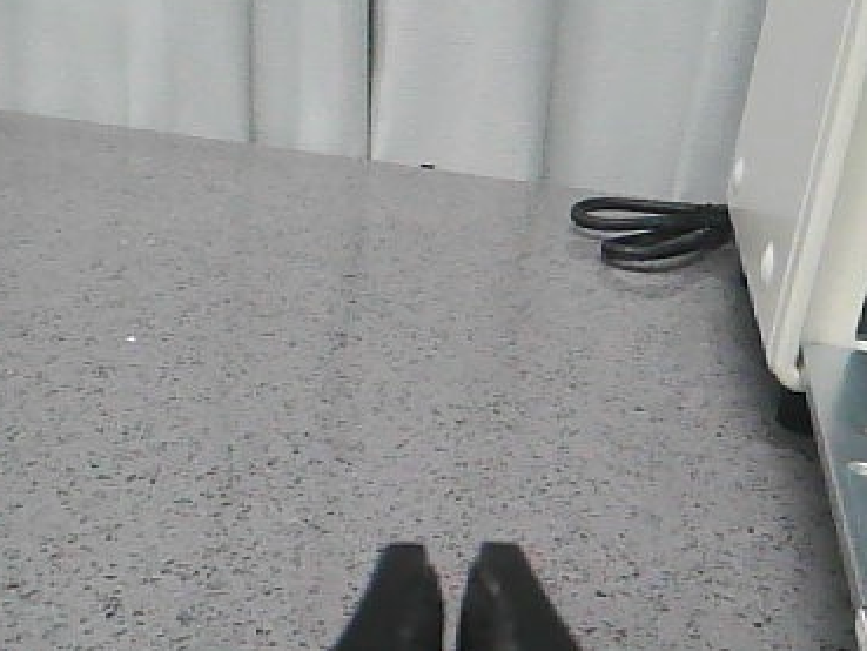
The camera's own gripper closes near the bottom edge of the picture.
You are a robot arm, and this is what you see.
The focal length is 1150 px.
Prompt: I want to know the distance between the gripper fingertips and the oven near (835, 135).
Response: Approximately 29.6 cm.

